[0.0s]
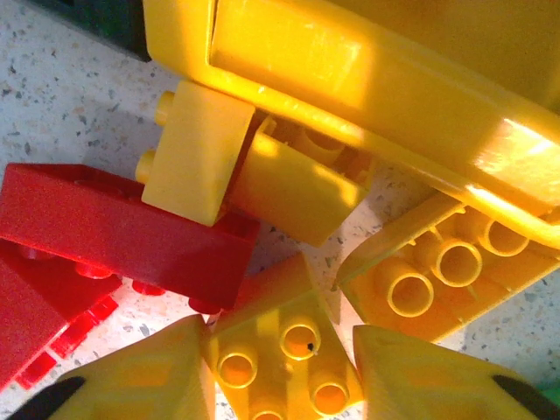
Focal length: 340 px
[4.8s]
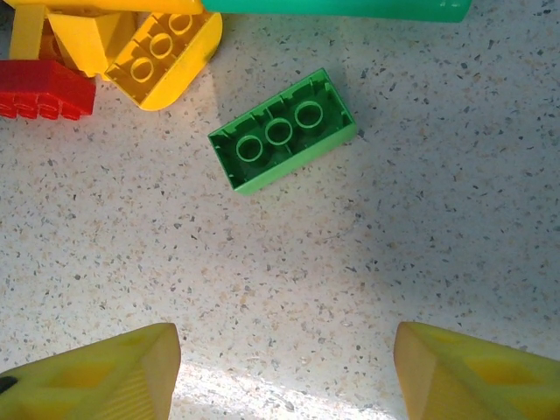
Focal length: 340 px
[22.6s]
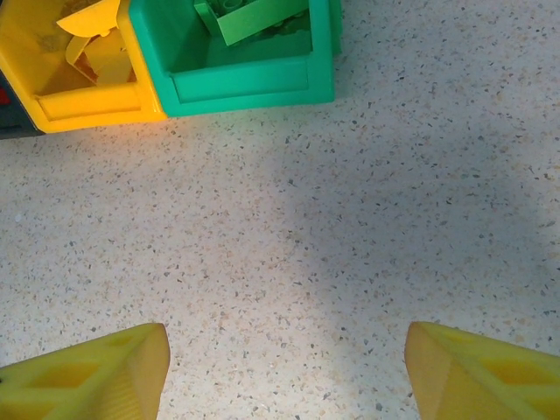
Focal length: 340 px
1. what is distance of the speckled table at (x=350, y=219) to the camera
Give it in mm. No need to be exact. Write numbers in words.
Two hundred seventeen millimetres.
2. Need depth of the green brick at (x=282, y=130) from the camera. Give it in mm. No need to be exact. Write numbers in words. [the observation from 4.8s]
One hundred sixty-seven millimetres.
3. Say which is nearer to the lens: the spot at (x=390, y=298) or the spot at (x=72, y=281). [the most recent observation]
The spot at (x=390, y=298).
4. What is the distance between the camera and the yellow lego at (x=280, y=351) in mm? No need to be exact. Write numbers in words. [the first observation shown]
Eighty-one millimetres.
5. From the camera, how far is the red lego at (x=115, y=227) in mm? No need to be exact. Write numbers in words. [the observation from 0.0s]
Eighty-four millimetres.
